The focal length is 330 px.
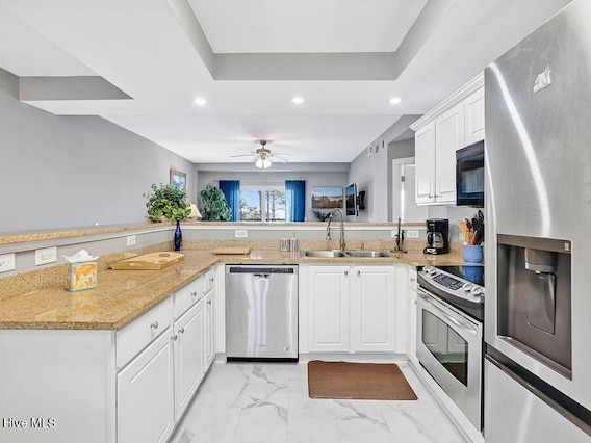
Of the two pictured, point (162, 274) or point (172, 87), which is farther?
point (172, 87)

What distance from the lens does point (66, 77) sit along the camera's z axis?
3.14 m

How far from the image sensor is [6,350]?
1.14 m

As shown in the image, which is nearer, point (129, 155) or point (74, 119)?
point (74, 119)

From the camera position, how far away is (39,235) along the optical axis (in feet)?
5.32

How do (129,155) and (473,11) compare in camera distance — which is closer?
(473,11)

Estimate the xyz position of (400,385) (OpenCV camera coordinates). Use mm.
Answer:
(770, 1209, 2414)

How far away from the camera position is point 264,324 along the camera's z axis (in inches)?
107

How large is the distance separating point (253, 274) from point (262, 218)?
6513 mm

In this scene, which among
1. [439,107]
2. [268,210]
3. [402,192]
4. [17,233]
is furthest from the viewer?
[268,210]

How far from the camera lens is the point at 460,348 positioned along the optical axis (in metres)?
1.80

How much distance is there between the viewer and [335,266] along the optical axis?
2.70 m

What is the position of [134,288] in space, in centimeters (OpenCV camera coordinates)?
(-83, 35, 167)

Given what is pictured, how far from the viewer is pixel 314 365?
270cm

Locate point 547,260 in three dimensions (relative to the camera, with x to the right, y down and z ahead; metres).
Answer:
(0.83, 0.13, 1.08)

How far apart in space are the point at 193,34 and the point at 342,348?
8.40 ft

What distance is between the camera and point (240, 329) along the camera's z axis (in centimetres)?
271

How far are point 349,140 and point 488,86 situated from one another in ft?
15.2

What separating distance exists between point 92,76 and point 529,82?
11.6 ft

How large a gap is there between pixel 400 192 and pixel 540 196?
155 inches

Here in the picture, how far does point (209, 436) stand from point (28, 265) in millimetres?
1325

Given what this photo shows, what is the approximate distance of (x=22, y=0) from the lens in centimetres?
161

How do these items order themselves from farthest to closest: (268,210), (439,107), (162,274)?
1. (268,210)
2. (439,107)
3. (162,274)
